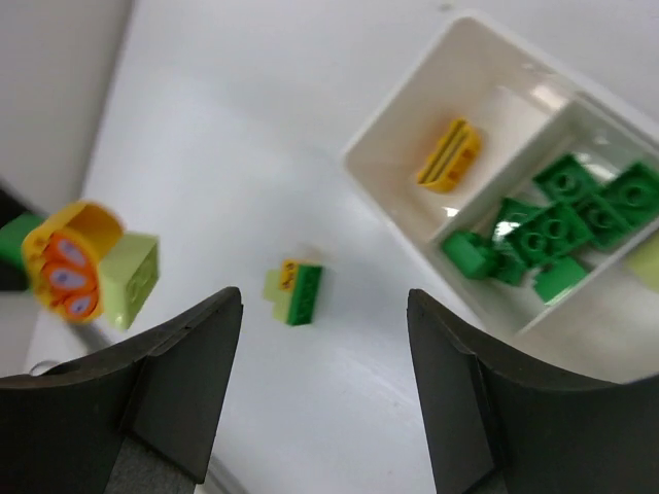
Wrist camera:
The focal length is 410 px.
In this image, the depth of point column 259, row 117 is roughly 493mm.
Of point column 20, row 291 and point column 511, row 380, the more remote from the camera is point column 20, row 291.
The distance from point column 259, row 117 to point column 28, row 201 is 486mm.
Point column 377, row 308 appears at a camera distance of 386mm.
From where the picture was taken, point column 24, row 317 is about 755mm away.
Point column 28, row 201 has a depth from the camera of 687mm.
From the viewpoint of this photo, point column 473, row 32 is 271mm away.
